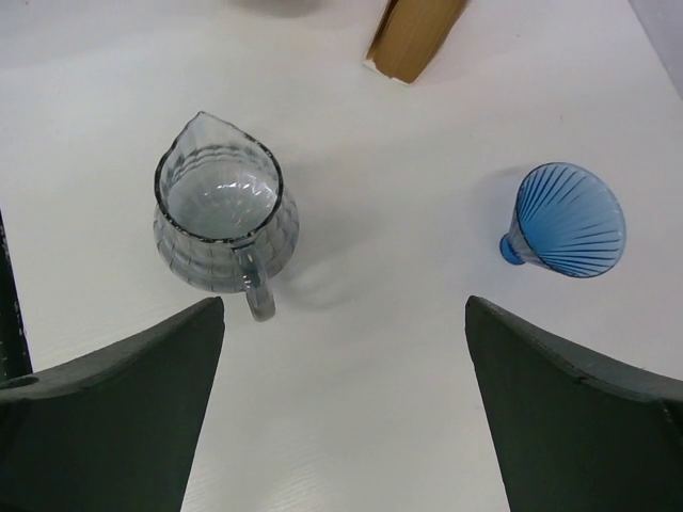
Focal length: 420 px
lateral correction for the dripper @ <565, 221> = right
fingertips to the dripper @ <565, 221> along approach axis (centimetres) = 16.4
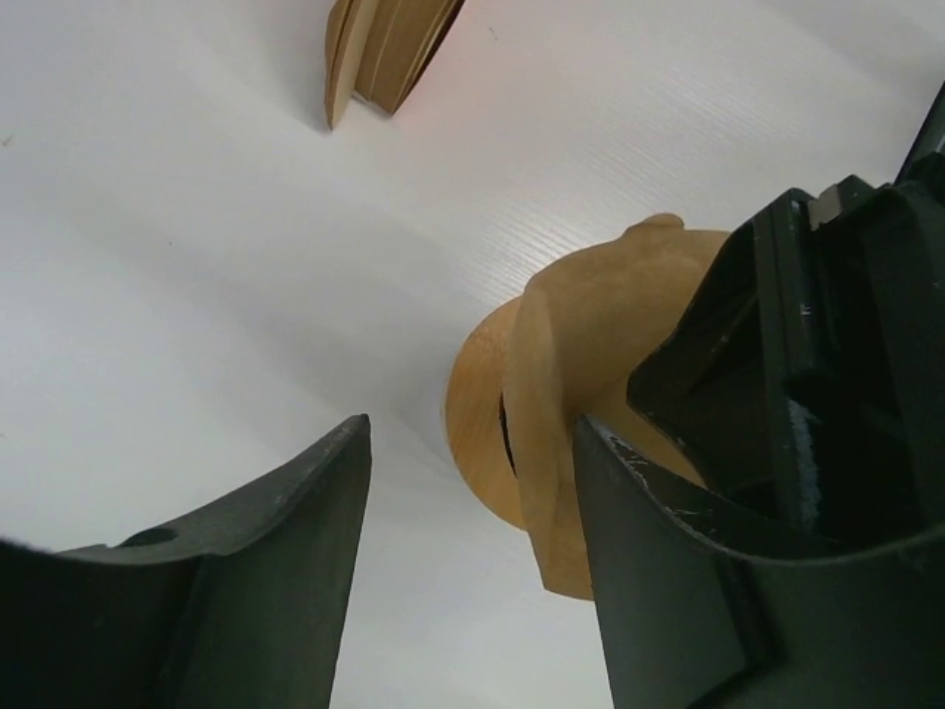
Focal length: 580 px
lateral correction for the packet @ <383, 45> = left
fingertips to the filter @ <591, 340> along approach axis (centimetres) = 3.8
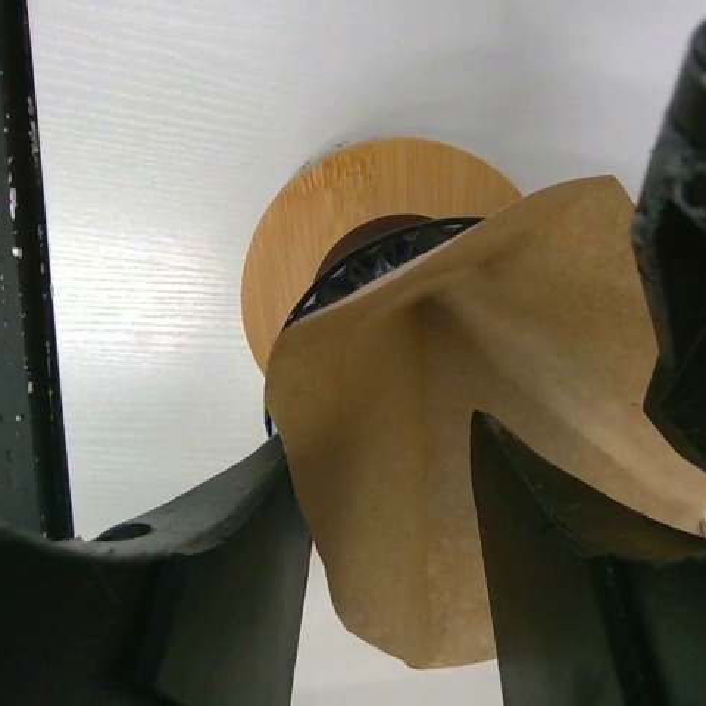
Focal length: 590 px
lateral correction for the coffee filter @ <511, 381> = right
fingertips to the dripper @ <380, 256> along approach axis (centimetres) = 2.1
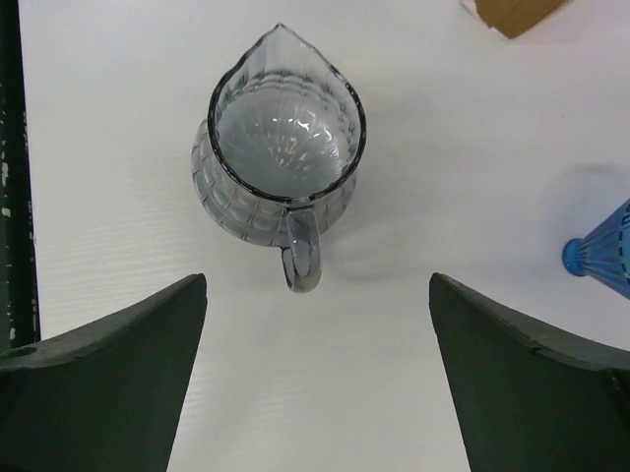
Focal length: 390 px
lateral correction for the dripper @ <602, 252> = right
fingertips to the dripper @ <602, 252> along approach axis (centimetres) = 7.5
